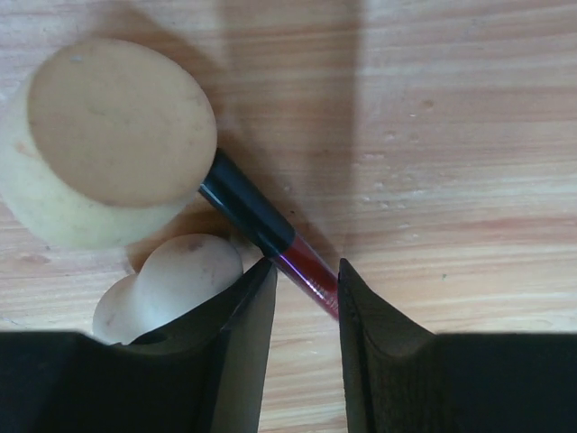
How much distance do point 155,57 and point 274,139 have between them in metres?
0.04

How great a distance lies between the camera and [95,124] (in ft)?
0.27

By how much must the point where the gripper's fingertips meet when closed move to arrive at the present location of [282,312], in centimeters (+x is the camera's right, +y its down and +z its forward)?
(-0.8, 2.4, 2.6)

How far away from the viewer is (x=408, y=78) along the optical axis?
10.2 centimetres

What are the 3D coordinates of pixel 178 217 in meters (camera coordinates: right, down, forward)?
(-0.036, 0.000, 0.133)

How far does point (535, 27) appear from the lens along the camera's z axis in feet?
0.31

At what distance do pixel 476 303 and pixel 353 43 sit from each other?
14.1 centimetres

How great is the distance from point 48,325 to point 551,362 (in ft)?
0.62

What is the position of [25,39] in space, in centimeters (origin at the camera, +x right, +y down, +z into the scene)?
(-6.0, -4.1, 9.3)

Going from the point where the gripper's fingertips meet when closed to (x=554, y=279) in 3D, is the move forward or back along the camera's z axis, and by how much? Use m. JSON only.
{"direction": "forward", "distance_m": 0.021}

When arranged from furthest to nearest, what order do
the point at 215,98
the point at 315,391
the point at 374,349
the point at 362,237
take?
the point at 315,391, the point at 362,237, the point at 215,98, the point at 374,349

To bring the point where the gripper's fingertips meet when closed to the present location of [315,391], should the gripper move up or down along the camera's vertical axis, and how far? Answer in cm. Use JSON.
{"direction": "down", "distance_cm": 8.7}

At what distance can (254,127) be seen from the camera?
0.11 metres

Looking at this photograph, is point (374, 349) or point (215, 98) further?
point (215, 98)

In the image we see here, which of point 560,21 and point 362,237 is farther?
point 362,237

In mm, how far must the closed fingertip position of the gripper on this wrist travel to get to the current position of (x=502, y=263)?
87

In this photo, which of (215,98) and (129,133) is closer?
(129,133)

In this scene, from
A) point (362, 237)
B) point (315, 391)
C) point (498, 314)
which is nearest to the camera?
point (362, 237)

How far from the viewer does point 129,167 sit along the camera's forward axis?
84 mm

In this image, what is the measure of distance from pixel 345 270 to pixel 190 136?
6.2 centimetres

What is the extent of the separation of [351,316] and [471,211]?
7.8cm

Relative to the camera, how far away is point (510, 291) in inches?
6.89

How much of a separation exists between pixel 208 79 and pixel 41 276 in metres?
0.10

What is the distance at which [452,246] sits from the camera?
0.494 ft

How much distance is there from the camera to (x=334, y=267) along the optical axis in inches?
6.10

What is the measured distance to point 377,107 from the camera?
108mm

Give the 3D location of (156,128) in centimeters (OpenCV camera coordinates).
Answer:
(-2.9, -1.9, 8.8)
